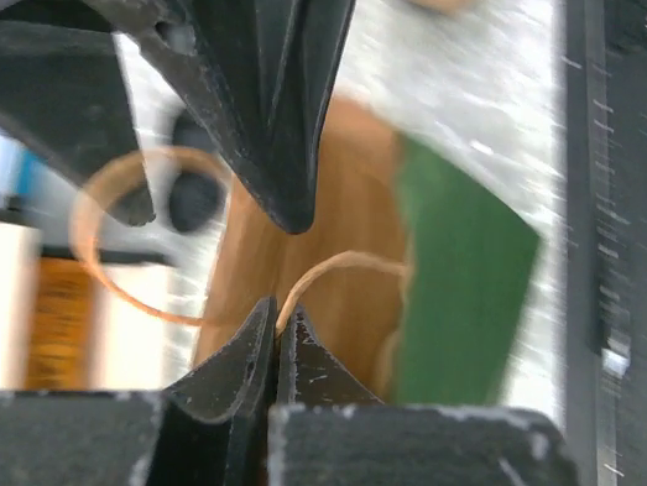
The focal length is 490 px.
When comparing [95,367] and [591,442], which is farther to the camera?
[95,367]

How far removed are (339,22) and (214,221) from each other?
0.463 meters

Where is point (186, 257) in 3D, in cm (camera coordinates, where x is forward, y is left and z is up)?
(59.0, 16.9, -1.8)

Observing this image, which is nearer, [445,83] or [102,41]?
[102,41]

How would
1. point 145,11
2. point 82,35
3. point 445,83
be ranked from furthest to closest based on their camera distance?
point 445,83 → point 82,35 → point 145,11

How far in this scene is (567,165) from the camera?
0.480m

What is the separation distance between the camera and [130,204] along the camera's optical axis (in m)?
0.204

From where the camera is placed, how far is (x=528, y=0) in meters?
0.526

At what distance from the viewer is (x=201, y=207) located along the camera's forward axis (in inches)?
23.29

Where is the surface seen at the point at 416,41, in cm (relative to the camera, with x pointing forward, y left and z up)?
(55.6, -10.5, 22.8)

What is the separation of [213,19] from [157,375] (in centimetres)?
50.3

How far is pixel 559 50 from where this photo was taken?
0.505 metres

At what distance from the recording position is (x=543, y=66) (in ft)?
1.664

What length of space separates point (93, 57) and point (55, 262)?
0.449m

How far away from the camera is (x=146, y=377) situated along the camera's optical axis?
0.544m

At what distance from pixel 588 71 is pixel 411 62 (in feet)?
0.585

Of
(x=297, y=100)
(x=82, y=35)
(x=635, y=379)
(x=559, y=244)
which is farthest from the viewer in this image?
(x=559, y=244)

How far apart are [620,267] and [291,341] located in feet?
1.439

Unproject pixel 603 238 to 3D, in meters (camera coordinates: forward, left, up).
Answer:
(0.457, -0.259, 0.004)

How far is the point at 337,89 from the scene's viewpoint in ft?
1.882

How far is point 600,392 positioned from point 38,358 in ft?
1.887

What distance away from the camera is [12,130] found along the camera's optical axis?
0.542 feet

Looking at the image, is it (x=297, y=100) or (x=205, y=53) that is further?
(x=297, y=100)
